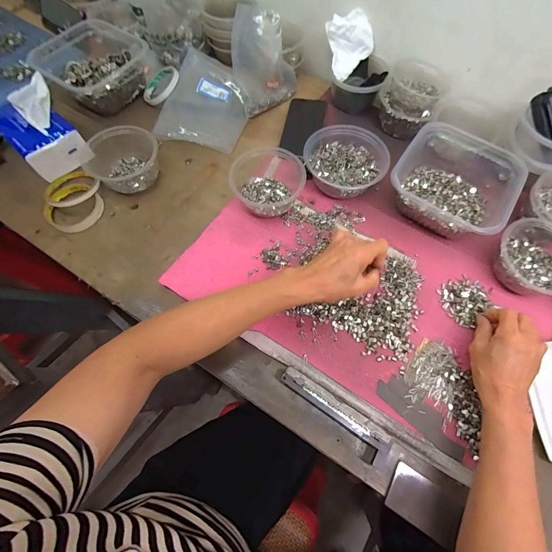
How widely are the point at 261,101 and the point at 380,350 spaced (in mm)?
509

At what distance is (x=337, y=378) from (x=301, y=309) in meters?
0.104

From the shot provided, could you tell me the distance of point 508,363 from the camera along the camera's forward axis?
336 millimetres

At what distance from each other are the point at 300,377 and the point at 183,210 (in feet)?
1.078

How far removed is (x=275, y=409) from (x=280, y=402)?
0.034 feet

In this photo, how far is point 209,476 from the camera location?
19.78 inches

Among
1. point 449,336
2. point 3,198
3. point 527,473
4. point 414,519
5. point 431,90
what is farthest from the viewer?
point 3,198

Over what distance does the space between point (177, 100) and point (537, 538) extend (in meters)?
0.787

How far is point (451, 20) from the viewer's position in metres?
0.459

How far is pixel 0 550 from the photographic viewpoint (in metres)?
0.176

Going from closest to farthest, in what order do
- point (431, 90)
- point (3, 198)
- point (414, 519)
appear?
point (414, 519)
point (431, 90)
point (3, 198)

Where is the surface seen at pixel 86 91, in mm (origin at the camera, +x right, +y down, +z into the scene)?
(-331, -325, 544)

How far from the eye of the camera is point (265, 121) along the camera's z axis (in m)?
0.599

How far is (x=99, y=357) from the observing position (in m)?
0.317

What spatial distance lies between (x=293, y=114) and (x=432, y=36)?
0.268m

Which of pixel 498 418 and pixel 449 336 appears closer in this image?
pixel 498 418

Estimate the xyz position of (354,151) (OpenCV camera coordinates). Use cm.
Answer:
(13.9, -21.9, 51.4)

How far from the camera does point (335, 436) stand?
388mm

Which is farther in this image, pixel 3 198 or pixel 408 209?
pixel 3 198

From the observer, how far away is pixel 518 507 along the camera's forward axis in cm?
28.4

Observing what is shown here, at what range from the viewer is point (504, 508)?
0.929ft

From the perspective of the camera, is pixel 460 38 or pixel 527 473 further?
pixel 460 38

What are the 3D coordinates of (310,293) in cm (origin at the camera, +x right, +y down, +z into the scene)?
(4.2, 2.1, 36.3)
